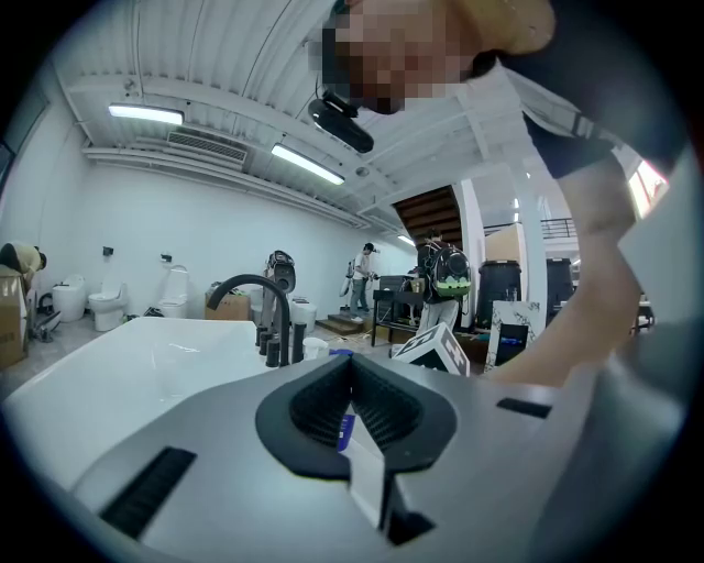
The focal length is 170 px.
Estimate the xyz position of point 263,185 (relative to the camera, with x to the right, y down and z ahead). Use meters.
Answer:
(-1.429, -1.509, 2.363)

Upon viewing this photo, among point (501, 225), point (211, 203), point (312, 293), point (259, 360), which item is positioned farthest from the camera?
point (501, 225)

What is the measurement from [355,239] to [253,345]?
394.3 cm

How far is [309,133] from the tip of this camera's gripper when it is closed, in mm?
2465

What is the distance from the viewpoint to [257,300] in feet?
8.33

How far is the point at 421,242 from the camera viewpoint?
3.62 metres

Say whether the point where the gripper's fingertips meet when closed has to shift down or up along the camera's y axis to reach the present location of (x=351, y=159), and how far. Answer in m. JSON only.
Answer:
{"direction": "up", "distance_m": 1.743}

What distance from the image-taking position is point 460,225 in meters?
2.83

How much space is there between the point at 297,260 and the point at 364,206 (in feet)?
6.10

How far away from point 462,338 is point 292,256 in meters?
3.17

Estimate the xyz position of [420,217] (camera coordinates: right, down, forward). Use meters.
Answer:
(1.497, -1.250, 3.234)

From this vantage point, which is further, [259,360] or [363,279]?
[363,279]

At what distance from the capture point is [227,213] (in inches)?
93.54

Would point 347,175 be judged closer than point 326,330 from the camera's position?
Yes

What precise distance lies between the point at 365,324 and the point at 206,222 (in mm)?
3319

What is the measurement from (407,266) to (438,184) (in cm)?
402.7

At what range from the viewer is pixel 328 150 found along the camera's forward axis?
1891mm

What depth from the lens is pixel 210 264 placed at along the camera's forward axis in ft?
7.33

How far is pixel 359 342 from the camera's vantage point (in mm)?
2415

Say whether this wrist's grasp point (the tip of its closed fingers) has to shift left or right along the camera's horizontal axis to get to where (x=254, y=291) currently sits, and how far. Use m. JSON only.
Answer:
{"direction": "left", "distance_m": 1.583}

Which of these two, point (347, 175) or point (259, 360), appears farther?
point (347, 175)

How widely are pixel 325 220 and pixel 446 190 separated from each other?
8.440 ft

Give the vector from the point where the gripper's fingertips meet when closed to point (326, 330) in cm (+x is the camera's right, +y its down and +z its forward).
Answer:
(-44.7, 95.3, 285.3)

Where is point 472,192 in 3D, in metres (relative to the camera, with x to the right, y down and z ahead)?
(2.616, -1.781, 2.842)

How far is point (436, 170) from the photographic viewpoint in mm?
2108

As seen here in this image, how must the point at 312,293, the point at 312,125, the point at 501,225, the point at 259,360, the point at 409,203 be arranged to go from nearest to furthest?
the point at 259,360 < the point at 312,125 < the point at 409,203 < the point at 312,293 < the point at 501,225

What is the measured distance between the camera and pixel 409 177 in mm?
2512
